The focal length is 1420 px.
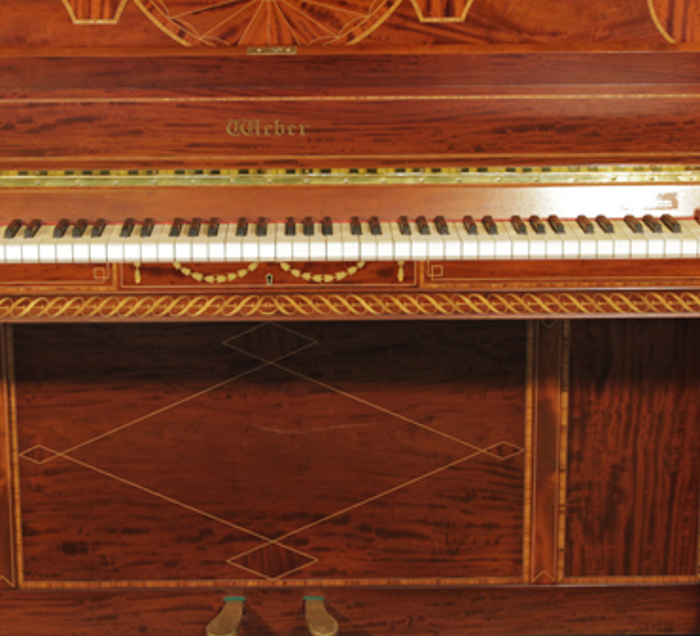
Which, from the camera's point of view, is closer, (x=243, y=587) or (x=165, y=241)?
(x=165, y=241)

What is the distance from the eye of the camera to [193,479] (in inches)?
111

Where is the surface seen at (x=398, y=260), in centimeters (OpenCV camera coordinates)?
(8, -10, 240)

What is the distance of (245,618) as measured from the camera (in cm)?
288

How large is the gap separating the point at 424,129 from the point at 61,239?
697 millimetres

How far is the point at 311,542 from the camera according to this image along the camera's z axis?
2.87 meters

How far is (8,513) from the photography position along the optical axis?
9.21ft

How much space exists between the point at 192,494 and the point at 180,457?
8 centimetres

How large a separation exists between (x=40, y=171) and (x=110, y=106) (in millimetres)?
175

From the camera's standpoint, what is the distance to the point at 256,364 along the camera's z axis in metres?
2.77

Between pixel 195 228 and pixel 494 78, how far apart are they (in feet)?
2.08

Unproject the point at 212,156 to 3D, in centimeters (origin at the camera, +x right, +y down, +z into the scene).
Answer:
(-25, -30, 258)

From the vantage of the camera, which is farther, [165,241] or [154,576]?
[154,576]

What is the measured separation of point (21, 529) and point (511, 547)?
0.98 m

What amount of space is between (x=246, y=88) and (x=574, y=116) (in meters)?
0.60

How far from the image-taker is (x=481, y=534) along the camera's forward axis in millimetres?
2876

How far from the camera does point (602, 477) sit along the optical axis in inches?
112

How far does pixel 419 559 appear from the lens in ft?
9.49

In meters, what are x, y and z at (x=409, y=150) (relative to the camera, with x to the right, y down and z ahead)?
(0.11, -0.31, 2.60)

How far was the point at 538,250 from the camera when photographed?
2.41 metres
